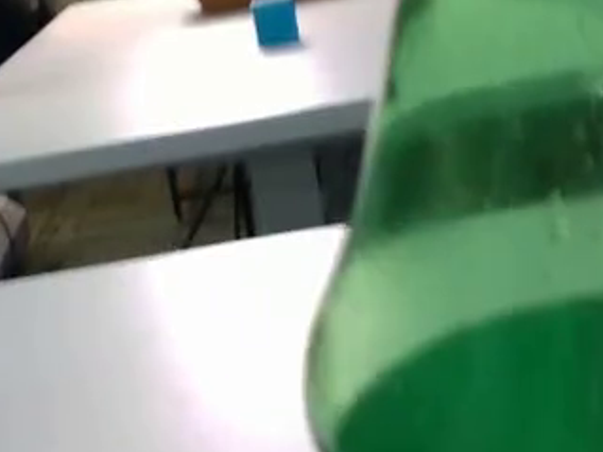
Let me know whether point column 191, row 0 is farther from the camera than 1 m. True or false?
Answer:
True
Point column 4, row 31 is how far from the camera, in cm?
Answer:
Estimated at 174.5 cm.
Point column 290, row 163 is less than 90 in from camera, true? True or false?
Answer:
True
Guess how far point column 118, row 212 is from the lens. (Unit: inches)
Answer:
Looks like 120.2 in.
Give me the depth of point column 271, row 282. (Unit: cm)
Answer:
About 60.8 cm.
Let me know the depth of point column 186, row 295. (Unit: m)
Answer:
Point column 186, row 295 sits about 0.608 m away.
